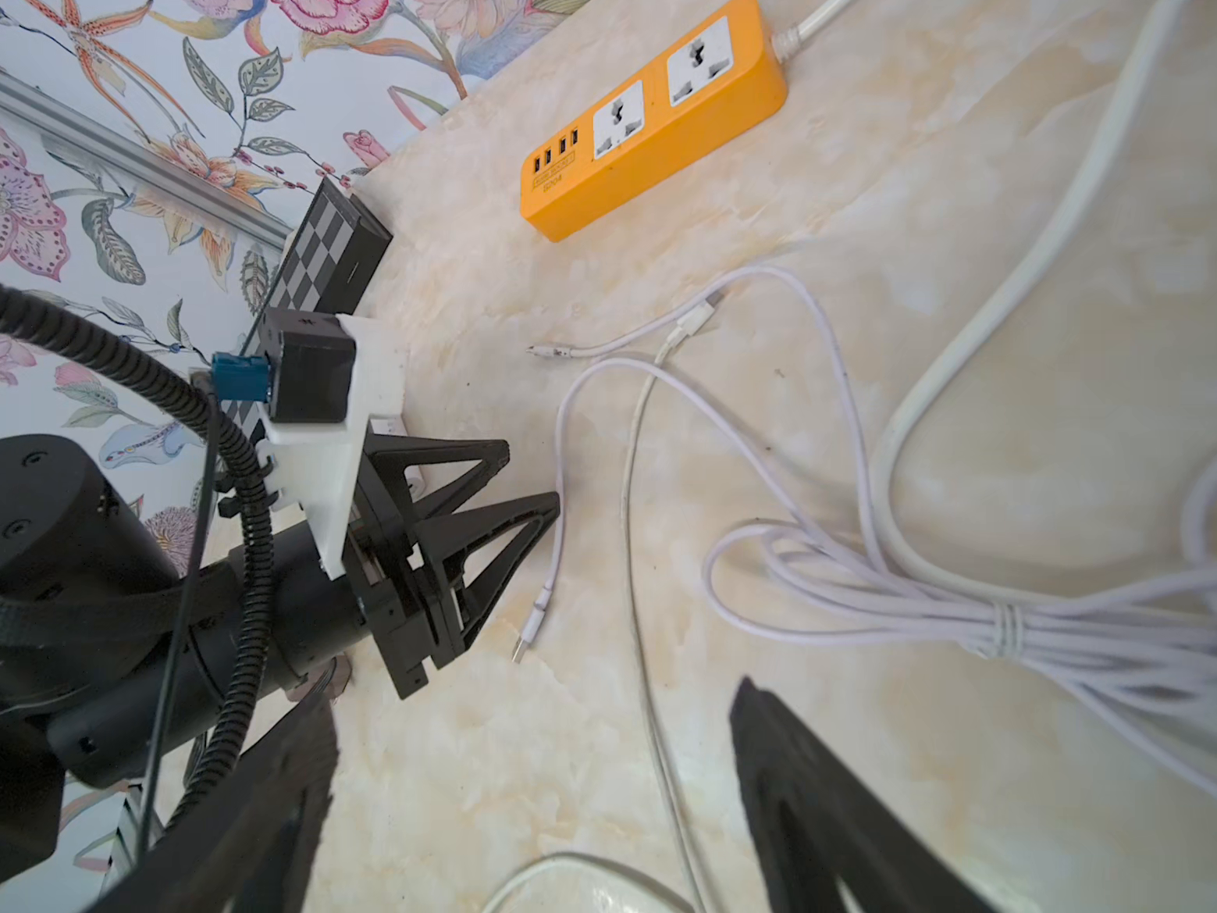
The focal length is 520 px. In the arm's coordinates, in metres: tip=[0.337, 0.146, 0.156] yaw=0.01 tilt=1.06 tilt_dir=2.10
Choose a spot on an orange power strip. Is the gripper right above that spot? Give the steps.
Orange power strip: at (709, 89)
Where the gripper would land: (801, 699)
Gap right in the image: about 0.015 m (measured in the arm's xy plane; from this camera angle, the point appears left of the landing spot)
Gap up in the image: about 0.256 m
Image right, in the arm's axes = (cos(yaw), sin(yaw)) = (cos(0.01), sin(0.01)) = (1.000, 0.010)
Image up, in the arm's axes = (-sin(yaw), cos(yaw)) = (-0.010, 1.000)
Move = gap right * image right + gap up * image up = 0.015 * (1.000, 0.010) + 0.256 * (-0.010, 1.000) = (0.012, 0.256) m
New position = tip + move = (0.337, 0.146) + (0.012, 0.256) = (0.349, 0.402) m
Distance to move = sqrt(0.012^2 + 0.256^2) = 0.256 m
Lined up (within 0.02 m)? 0.256 >= 0.02, so no
